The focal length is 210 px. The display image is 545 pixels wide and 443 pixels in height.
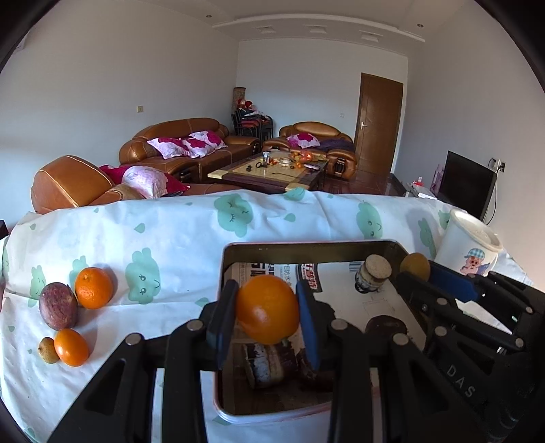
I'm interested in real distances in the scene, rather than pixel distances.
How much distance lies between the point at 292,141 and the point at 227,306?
3573 mm

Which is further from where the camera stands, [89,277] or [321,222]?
[321,222]

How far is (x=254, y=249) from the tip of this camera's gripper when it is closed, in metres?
0.07

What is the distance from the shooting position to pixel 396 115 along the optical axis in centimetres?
311.2

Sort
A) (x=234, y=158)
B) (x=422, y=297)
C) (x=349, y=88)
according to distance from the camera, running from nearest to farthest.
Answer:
1. (x=422, y=297)
2. (x=234, y=158)
3. (x=349, y=88)

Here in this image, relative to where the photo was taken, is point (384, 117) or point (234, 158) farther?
point (384, 117)

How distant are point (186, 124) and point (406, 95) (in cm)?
417.0

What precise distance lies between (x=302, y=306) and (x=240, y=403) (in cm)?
8.9

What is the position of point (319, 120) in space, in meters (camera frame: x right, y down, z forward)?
(1.066, -2.265, 3.678)

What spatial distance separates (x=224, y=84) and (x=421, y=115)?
3743 mm

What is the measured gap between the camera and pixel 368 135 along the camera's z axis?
11.631ft

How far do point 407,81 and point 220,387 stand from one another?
16.179ft

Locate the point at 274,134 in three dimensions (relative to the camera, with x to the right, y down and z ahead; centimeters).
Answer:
(16.2, -210.3, 411.7)

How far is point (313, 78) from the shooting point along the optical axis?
3267 millimetres

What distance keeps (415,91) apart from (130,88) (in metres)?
4.52

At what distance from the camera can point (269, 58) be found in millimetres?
3256

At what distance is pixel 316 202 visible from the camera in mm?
256

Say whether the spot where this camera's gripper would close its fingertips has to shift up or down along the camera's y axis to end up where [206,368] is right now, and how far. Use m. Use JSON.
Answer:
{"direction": "down", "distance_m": 0.018}

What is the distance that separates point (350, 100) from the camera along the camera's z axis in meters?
3.28

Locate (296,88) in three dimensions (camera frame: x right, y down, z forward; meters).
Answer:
(0.611, -2.948, 3.467)

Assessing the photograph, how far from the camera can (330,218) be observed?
250mm

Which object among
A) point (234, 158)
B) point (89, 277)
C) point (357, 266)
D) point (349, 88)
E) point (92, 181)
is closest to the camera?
point (89, 277)

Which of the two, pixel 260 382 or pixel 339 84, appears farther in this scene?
pixel 339 84

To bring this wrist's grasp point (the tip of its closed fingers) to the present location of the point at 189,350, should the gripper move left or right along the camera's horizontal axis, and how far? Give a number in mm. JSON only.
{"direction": "left", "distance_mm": 27}

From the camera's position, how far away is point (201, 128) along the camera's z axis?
284.1 cm

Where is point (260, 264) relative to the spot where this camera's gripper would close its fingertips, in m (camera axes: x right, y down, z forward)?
(-0.006, -0.002, 0.086)

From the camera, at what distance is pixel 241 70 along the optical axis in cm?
355.2
